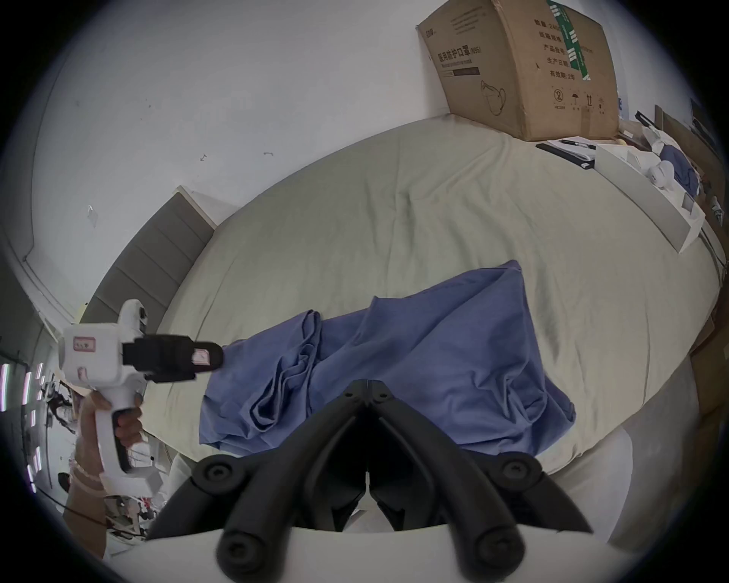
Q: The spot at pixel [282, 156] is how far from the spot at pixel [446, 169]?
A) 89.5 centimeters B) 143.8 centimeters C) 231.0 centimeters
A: A
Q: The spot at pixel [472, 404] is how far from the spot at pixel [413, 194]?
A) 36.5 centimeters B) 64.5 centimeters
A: A
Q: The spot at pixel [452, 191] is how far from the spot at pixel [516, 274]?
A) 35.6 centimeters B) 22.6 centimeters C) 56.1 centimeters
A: B
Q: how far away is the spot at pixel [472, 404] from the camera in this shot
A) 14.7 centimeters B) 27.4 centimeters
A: A
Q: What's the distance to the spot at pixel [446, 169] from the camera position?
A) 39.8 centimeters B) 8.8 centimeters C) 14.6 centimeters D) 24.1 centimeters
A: A
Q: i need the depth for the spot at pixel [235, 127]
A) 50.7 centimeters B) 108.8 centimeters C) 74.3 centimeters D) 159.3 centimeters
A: C
